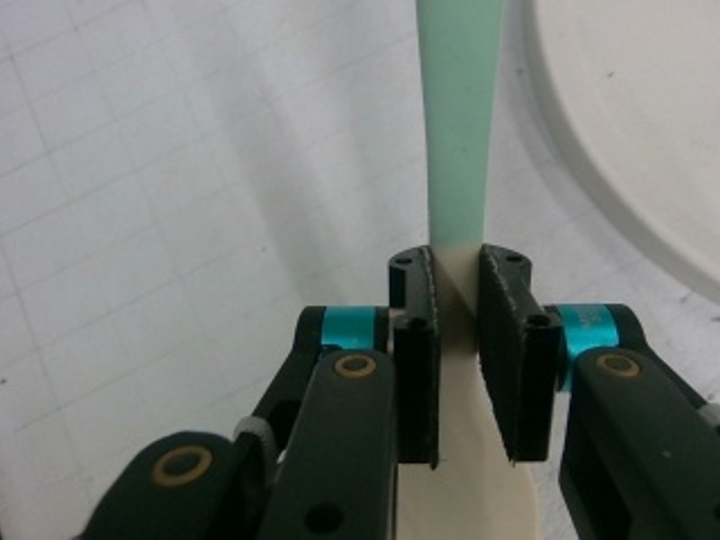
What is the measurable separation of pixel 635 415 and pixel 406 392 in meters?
0.033

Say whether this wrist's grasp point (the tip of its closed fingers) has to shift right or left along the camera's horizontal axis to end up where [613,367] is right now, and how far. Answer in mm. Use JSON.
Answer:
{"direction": "right", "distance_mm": 17}

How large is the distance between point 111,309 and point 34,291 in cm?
2.6

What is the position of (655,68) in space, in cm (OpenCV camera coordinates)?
(8.6, -5.9, 13.4)

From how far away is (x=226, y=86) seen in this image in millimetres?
163

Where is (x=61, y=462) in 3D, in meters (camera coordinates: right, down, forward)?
(-0.085, 0.055, 0.149)

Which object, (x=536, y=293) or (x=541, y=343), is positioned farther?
(x=536, y=293)

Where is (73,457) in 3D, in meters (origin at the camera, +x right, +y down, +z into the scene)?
(-0.082, 0.054, 0.148)

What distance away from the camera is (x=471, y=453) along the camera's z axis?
110 millimetres

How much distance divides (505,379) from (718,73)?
0.120 metres

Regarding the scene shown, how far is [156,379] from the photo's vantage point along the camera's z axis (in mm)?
149

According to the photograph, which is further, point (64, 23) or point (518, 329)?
point (64, 23)

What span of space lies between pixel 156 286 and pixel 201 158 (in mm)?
42

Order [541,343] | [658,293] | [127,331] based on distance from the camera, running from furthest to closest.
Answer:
[127,331], [658,293], [541,343]

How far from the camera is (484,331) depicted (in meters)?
0.096

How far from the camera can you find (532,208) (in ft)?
0.466

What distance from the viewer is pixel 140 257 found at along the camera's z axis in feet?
0.514

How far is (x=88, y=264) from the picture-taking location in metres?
0.159

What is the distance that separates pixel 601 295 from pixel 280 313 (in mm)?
94

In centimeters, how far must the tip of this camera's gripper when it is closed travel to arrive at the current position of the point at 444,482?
4.3

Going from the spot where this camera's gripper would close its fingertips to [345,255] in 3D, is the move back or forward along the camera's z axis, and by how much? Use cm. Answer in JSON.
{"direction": "forward", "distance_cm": 3.7}

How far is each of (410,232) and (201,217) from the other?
0.065m

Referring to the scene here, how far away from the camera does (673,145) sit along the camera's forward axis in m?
0.130

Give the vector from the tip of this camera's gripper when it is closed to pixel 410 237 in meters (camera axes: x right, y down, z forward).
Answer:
(-0.004, -0.016, 0.035)

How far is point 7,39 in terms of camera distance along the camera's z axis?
0.178m

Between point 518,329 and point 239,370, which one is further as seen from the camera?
point 239,370

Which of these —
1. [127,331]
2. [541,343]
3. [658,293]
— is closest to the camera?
[541,343]
